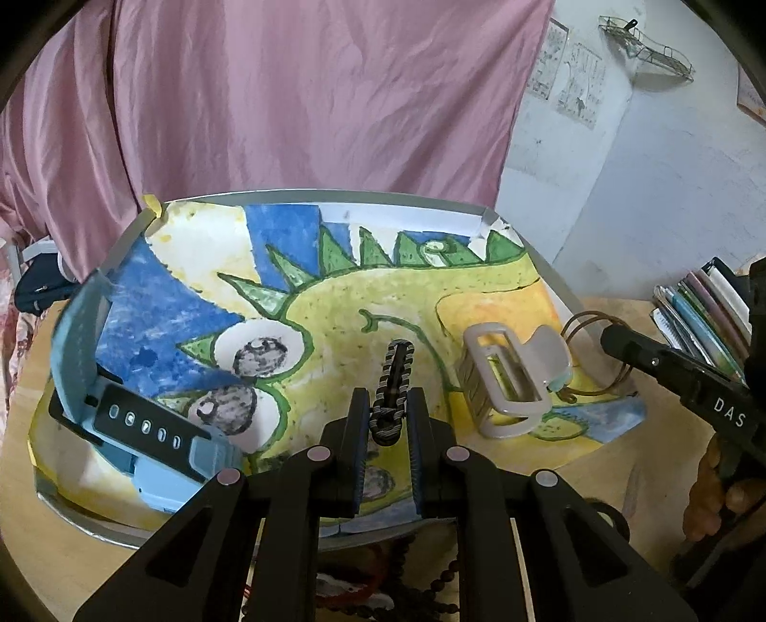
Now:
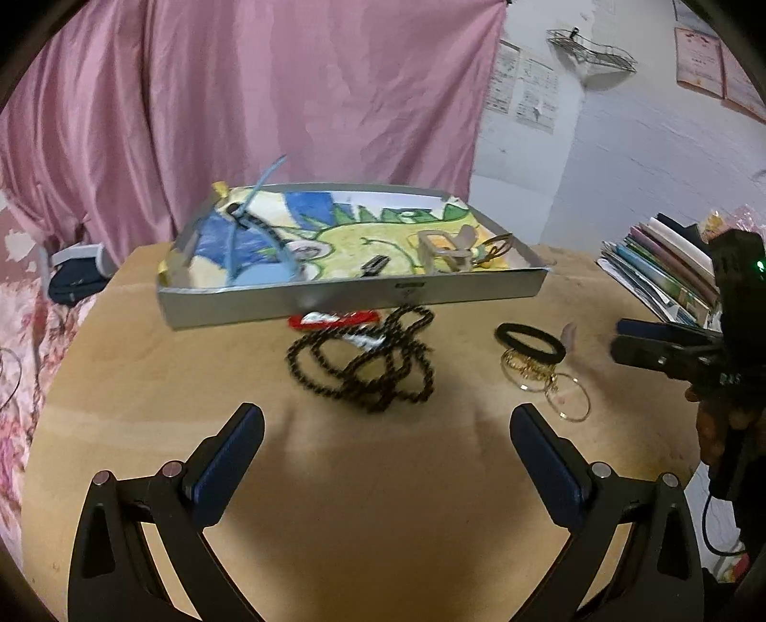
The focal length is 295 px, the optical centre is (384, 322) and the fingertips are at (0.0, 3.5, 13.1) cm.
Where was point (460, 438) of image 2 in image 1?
out of view
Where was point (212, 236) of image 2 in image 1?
[126, 306]
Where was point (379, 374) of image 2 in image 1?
out of view
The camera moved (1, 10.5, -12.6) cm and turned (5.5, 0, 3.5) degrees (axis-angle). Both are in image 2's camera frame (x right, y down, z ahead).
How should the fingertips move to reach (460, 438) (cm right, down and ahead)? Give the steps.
Same point in image 1: out of view, so can't triangulate
Depth by eye: about 15.2 cm
Right of the camera: about 4.3 cm
Down from the camera: about 6.5 cm
Offset = (right, down, depth) - fingertips = (4.3, 6.5, 15.2) - (0.0, 3.5, 13.1) = (4.3, 3.0, 2.1) cm
Between the fingers? no
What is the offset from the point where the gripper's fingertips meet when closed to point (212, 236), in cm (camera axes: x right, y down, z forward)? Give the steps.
Same point in image 1: (126, 306)
Lens distortion: too large to triangulate
Depth by eye: about 26.6 cm
Right of the camera: about -18.3 cm
Down from the camera: about -9.2 cm
Offset = (right, down, depth) - fingertips = (-18.3, -9.2, 26.6) - (0.0, 3.5, 13.1) = (-18.3, -12.7, 13.5) cm
Between the fingers? no
